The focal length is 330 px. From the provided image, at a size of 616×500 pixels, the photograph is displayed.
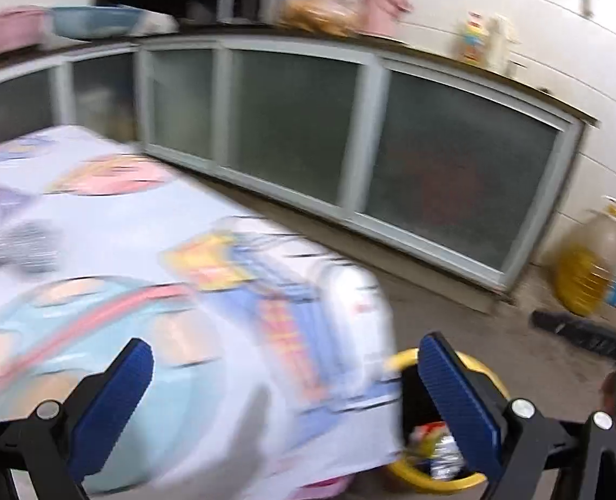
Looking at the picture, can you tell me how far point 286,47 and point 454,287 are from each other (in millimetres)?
985

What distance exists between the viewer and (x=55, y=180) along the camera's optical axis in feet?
1.15

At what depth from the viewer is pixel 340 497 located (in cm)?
54.7

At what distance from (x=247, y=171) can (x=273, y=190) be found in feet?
0.49

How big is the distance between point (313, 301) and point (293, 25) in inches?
39.98

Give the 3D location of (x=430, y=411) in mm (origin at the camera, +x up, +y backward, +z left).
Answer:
(-326, -586, -254)

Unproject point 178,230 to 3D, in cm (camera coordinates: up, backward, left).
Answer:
(1.8, -29.6, 12.2)

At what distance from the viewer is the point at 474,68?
0.71m

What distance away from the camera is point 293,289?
25.8cm

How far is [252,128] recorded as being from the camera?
1180 millimetres

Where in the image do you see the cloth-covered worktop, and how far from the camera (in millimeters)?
(80,258), 240 millimeters

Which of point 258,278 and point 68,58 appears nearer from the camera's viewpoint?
point 258,278

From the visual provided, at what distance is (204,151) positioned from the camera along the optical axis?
4.490 ft

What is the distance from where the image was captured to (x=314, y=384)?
0.755 ft

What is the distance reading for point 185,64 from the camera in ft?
3.89

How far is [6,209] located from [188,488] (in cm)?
39.0

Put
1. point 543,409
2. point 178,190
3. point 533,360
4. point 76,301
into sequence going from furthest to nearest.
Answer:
point 533,360
point 543,409
point 178,190
point 76,301

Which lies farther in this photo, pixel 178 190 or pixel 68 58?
pixel 68 58
